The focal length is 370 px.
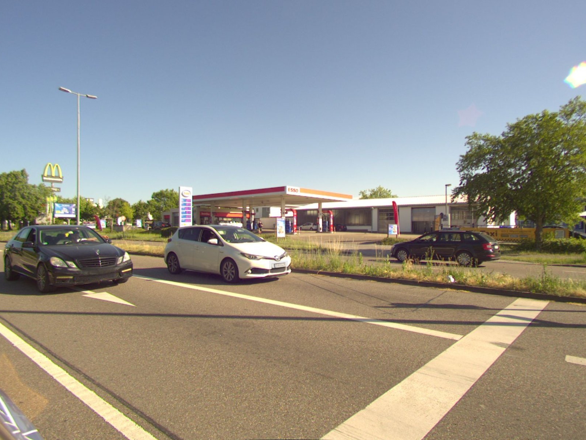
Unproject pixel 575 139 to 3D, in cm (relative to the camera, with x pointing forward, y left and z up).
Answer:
(2176, -1671, 462)

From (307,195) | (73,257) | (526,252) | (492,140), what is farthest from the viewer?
(307,195)

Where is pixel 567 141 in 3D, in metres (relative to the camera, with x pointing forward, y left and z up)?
(20.90, -15.58, 4.33)

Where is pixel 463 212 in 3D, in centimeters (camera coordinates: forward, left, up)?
(6372, -2952, 126)

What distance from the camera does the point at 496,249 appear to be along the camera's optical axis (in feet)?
46.7

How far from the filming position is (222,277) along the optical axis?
33.2 ft

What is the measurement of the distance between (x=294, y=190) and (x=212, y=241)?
36936mm

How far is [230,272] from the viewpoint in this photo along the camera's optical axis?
918 cm

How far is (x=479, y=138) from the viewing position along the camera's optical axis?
24.3 m

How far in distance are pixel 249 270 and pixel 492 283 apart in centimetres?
544

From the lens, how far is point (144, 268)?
12782 millimetres

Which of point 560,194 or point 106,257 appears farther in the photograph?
point 560,194

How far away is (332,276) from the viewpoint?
10.3 meters

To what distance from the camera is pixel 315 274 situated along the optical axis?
10.7m

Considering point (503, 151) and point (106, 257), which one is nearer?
point (106, 257)

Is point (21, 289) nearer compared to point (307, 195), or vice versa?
point (21, 289)

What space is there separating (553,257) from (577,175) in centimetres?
463

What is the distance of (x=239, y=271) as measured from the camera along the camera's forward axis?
8.89 metres

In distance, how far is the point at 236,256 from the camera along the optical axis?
8991 mm

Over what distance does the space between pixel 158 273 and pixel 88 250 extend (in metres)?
2.57

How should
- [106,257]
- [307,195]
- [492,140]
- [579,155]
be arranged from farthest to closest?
1. [307,195]
2. [492,140]
3. [579,155]
4. [106,257]

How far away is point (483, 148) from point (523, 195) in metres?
3.61

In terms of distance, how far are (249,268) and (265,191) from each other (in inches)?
1560
